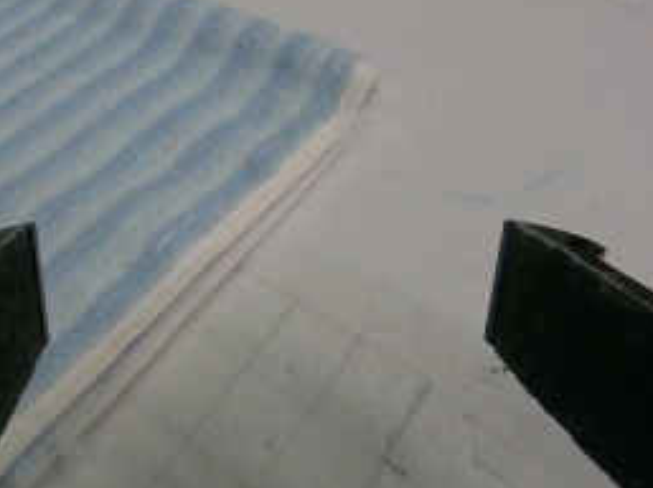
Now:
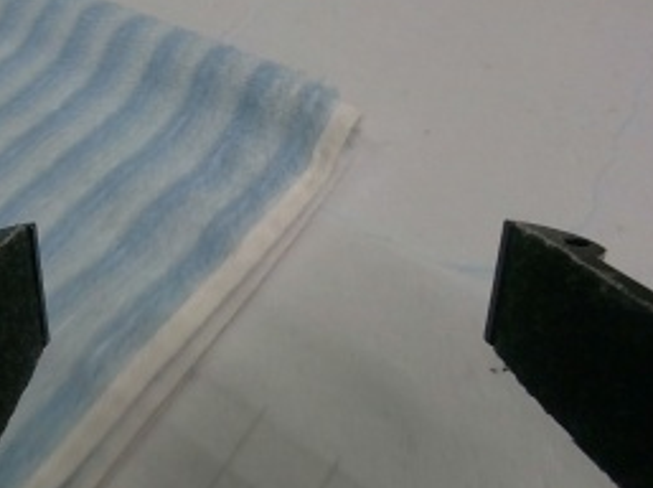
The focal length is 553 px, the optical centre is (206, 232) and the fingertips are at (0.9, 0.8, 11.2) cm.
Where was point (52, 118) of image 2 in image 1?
[112, 72]
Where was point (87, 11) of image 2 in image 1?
out of view
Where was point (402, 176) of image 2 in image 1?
[413, 125]
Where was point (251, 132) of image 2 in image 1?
[286, 88]
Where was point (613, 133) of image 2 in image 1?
[585, 103]
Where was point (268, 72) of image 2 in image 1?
[301, 39]
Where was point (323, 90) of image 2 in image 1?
[349, 53]
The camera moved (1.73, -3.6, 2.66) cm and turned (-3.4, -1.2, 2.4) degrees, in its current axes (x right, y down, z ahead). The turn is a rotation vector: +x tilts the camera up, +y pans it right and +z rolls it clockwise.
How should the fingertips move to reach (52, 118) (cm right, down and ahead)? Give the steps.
Match in image 1: (112, 72)
Lens distortion: small
Without the rotation = (112, 72) rotated by (3.4, 1.2, -2.4) degrees = (115, 40)
Shift in y = 40 - 118 = -78 px
Pixels from centre = 40 - 232 = -192 px
Depth = (focal length · move down - pixels from centre · move ahead) / shift = (553 · (-3.6) - (-192) · 2.66) / (-78) = (-1990.8 - (-510.72)) / (-78) = -1480.08 / (-78) = 19.0 cm
Right of the camera = (x - centre x) · depth / focal length = (52 - 206) · 19.0 / 553 = -5.3 cm
Down from the camera = (y - centre y) · depth / focal length = (118 - 232) · 19.0 / 553 = -3.9 cm
From the fingertips = (right, down, depth) - fingertips = (-5.3, -3.9, 19.0) - (0.9, 0.8, 11.2) = (-6.2, -4.7, 7.8) cm
Would closing now pinch that exact spot? no
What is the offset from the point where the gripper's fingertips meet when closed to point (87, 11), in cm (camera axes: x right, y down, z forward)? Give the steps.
Match in image 1: out of view, so can't triangulate
Estimated depth ≈ 21.3 cm
Right of the camera = (x - centre x) · depth / focal length = (87 - 206) · 21.3 / 553 = -4.6 cm
Down from the camera = (y - centre y) · depth / focal length = (11 - 232) · 21.3 / 553 = -8.5 cm
From the fingertips = (right, down, depth) - fingertips = (-4.6, -8.5, 21.3) - (0.9, 0.8, 11.2) = (-5.5, -9.3, 10.1) cm
Would closing now pinch that exact spot? no
